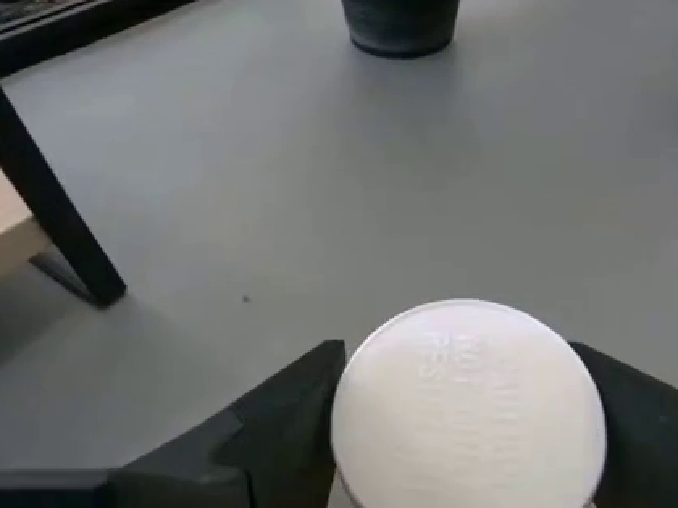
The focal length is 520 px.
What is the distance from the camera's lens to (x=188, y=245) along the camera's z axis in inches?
8.59

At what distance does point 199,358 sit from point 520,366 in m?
0.122

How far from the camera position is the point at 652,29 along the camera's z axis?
30.9 cm

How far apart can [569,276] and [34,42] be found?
13.17 inches

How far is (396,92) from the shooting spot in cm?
28.5

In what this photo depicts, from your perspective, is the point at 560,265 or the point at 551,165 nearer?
the point at 560,265

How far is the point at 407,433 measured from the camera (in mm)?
82

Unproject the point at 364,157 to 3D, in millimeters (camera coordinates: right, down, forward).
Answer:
(12, -45, 247)

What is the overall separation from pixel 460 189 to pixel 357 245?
0.179ft

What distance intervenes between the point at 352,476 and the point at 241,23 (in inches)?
13.59

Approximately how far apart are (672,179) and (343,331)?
16.1cm

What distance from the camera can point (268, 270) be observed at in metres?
0.204

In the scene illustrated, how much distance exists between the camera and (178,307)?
196 mm

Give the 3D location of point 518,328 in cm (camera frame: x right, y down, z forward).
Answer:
(3.2, 1.3, 9.0)

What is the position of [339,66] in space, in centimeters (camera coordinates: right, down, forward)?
(0.1, -10.9, 31.0)

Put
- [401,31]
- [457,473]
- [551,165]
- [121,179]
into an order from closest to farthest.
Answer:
1. [457,473]
2. [551,165]
3. [121,179]
4. [401,31]

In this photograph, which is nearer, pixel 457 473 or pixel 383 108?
pixel 457 473

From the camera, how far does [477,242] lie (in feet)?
0.661

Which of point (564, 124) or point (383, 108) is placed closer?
point (564, 124)

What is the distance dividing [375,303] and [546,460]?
114 mm

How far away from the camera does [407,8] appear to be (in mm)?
284

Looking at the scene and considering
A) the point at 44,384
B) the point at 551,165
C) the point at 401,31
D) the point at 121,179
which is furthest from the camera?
the point at 401,31

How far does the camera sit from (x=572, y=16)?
1.084 feet
